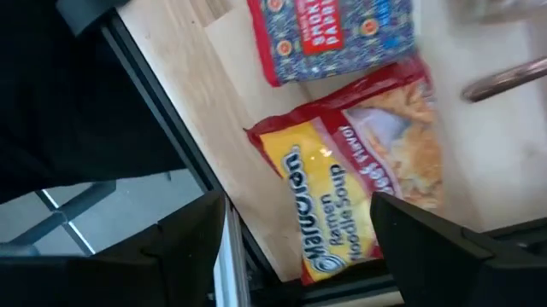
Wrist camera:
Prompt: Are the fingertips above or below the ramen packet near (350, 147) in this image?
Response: Below

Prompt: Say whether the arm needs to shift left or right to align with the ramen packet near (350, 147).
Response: Right

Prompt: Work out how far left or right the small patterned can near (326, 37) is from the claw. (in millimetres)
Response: 16 mm right

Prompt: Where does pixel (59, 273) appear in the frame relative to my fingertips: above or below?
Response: Below

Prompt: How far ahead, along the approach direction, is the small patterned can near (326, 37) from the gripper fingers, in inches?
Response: Approximately 2.4 in

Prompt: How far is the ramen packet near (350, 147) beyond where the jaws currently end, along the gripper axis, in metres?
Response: Approximately 0.052 m

